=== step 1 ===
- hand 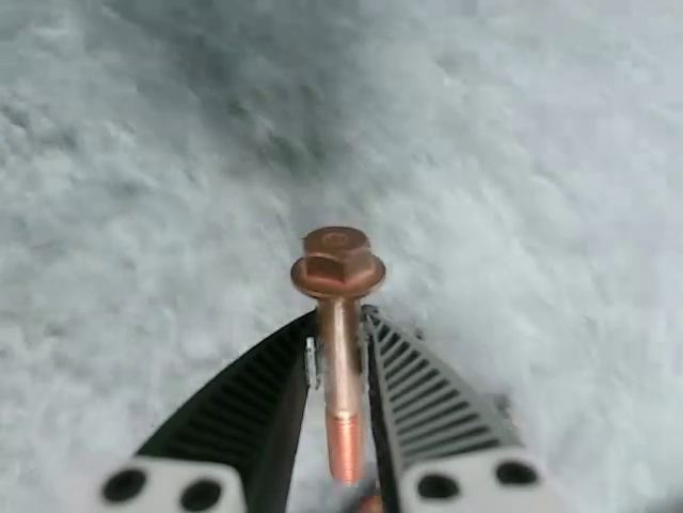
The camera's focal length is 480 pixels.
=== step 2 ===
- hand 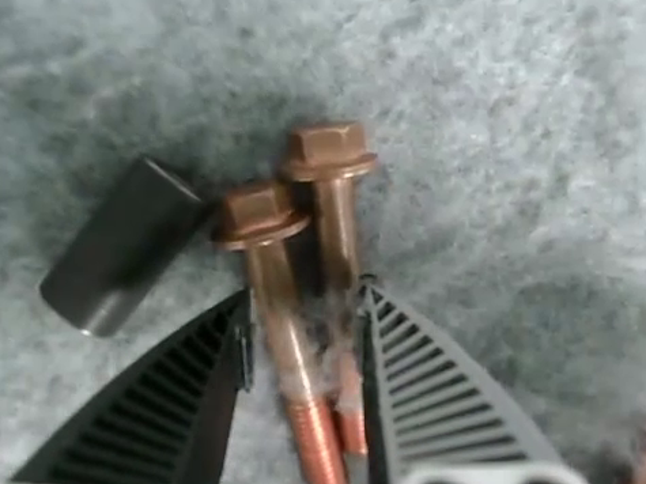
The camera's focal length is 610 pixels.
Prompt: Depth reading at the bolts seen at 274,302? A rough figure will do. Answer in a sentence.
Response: It's roughly 0.13 metres from the lens.

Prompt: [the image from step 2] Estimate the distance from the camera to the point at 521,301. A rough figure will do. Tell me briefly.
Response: Roughly 0.14 metres from the viewpoint.

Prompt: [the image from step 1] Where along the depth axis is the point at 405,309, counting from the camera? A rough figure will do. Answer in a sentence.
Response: The depth is 0.18 metres.

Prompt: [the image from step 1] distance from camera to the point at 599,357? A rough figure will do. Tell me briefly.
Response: 0.21 metres or so.

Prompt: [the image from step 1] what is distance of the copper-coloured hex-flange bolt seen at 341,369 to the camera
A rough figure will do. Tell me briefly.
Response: Close to 0.12 metres.

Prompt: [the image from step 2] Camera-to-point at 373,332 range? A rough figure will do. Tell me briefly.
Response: Looks like 0.11 metres.

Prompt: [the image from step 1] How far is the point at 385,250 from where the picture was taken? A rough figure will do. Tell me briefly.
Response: Depth: 0.17 metres.

